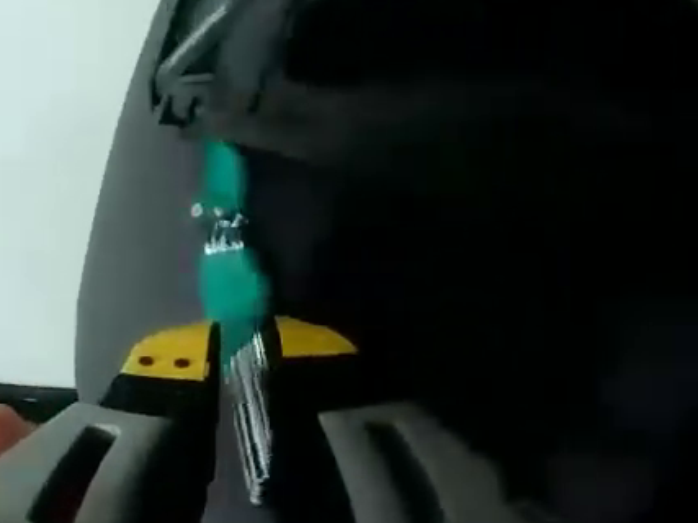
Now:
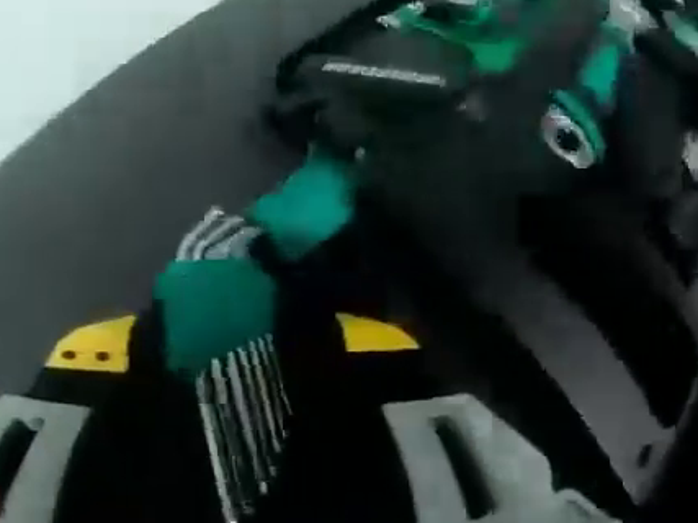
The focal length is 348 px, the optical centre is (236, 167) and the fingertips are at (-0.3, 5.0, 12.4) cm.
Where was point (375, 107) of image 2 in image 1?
[194, 68]
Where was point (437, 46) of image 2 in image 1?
out of view
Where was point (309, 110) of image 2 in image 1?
[169, 106]
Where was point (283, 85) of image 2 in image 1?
[155, 103]
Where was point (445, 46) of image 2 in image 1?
out of view
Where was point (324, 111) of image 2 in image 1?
[174, 99]
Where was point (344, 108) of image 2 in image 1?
[181, 87]
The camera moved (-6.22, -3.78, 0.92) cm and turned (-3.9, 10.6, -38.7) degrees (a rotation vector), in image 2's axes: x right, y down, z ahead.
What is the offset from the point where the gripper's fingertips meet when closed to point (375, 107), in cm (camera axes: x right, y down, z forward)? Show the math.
In image 1: (194, 68)
Lens distortion: small
With the camera's turn undone = (194, 68) rotated by (3.9, -10.6, 38.7) degrees = (213, 15)
Shift in x = 213 - 375 = -162 px
Pixels from centre = 213 - 236 = -23 px
Depth = (focal length × move right - pixels from centre × move ahead) / shift = (348 × (-6.22) - (-23) × 0.92) / (-162) = (-2164.56 - (-21.16)) / (-162) = -2143.4 / (-162) = 13.2 cm
Right of the camera ≈ 5.6 cm
Down from the camera ≈ -2.5 cm
Offset = (right, down, depth) - fingertips = (5.6, -2.5, 13.2) - (-0.3, 5.0, 12.4) = (5.9, -7.5, 0.8) cm
Would closing now pinch that exact spot? no
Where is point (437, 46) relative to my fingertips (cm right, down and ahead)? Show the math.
In image 1: out of view, so can't triangulate
Depth ≈ 14.0 cm
Right of the camera ≈ 9.7 cm
Down from the camera ≈ -5.9 cm
Offset = (right, down, depth) - fingertips = (9.7, -5.9, 14.0) - (-0.3, 5.0, 12.4) = (10.0, -10.9, 1.6) cm
Would closing now pinch that exact spot? no
